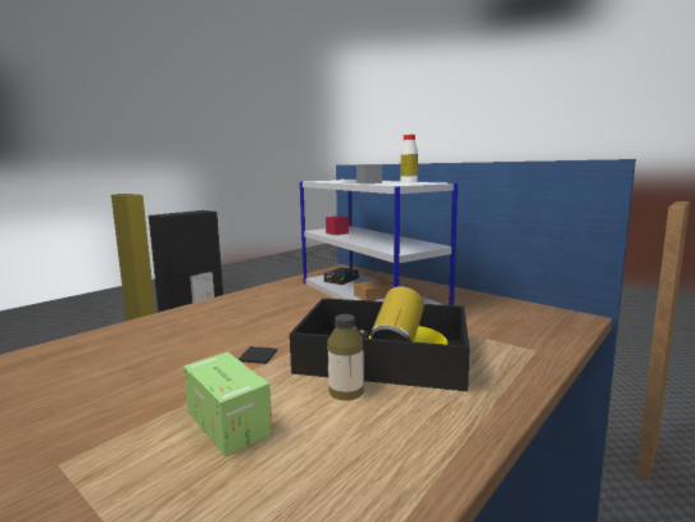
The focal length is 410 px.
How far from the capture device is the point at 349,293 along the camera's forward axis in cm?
113.9

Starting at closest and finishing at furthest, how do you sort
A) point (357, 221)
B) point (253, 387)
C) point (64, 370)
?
1. point (253, 387)
2. point (64, 370)
3. point (357, 221)

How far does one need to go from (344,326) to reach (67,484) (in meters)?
0.387

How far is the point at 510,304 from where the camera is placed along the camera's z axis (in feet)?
3.522

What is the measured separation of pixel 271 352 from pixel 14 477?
404mm

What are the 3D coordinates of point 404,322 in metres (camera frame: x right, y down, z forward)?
(0.098, 0.105, 0.712)

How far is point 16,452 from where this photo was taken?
1.808 ft

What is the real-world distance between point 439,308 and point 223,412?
1.581 ft

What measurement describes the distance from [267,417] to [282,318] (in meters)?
0.446

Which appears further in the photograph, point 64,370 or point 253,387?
point 64,370

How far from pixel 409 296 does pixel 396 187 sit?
0.237 metres

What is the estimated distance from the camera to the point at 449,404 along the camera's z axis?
638 millimetres

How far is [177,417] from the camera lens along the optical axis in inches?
24.35

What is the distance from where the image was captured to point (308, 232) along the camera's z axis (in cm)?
123.4

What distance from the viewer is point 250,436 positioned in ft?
1.818

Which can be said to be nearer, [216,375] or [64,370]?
[216,375]

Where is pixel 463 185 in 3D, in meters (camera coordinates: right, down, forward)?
(0.327, -0.213, 1.154)

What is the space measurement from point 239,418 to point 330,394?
17.3 centimetres

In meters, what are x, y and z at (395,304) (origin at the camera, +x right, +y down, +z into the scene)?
(0.086, 0.077, 0.741)

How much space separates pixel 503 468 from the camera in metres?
0.522

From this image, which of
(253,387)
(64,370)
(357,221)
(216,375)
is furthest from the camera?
(357,221)

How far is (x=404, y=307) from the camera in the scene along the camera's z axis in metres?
0.736
